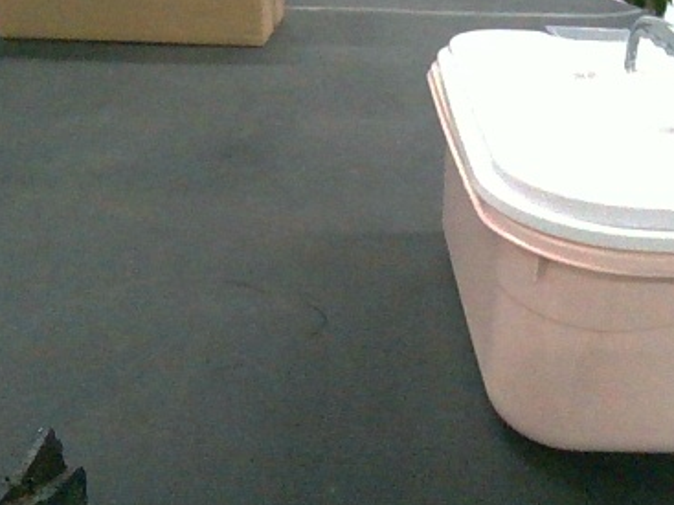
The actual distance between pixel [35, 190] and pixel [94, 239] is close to 13.6 centimeters.
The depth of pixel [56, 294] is 54.5 centimeters.
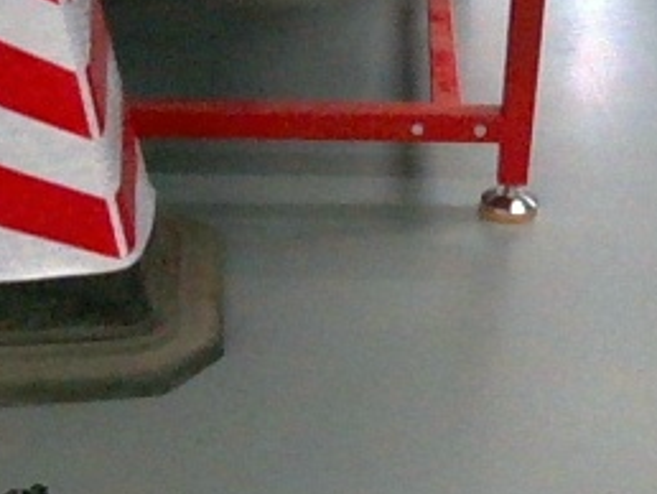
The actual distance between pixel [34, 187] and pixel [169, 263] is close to 20.1 centimeters.
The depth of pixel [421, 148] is 161.2 centimeters.
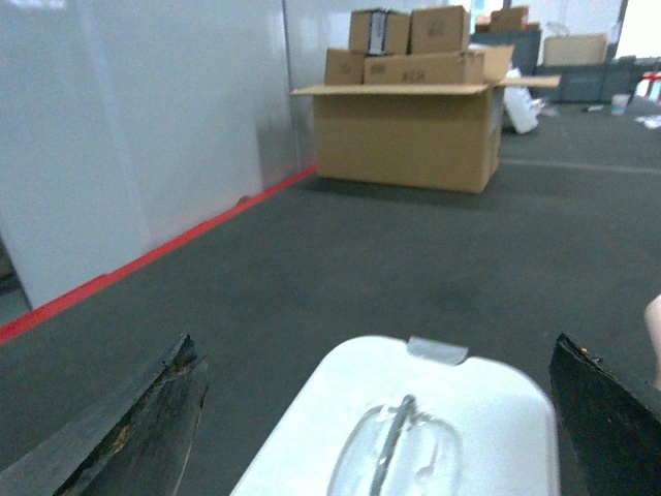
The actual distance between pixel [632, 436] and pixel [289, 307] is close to 54.6 centimeters.
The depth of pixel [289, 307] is 60.3 centimeters.
